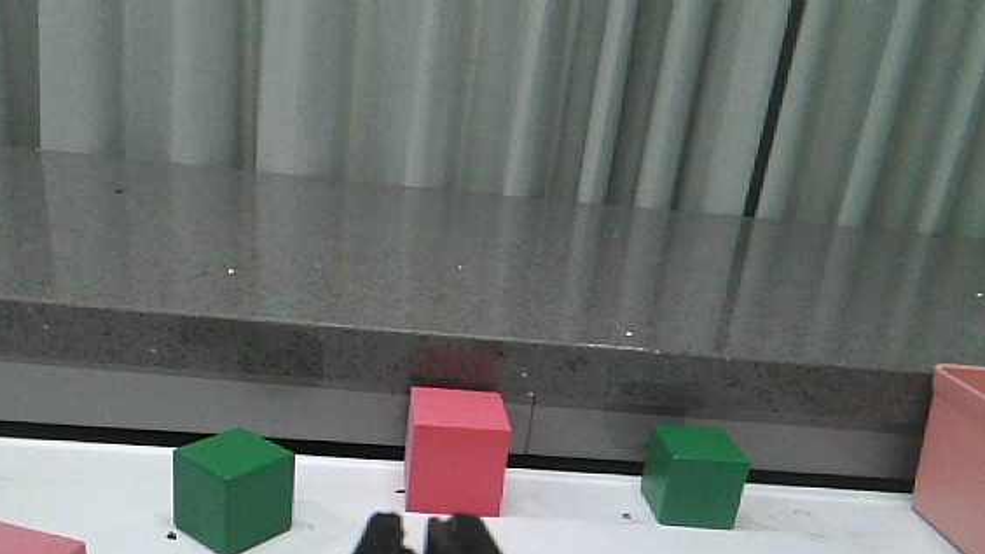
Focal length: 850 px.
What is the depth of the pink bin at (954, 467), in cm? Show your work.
True size ~ 11.5 cm
Opposite edges: (952, 366), (952, 542)
Size in pixels = 542 - 366 = 176 px
Distance = focal length * true size / size in pixels = 850 * 11.5 / 176 = 55.5 cm
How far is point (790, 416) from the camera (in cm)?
59.4
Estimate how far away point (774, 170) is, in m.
1.060
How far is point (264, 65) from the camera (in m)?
1.027
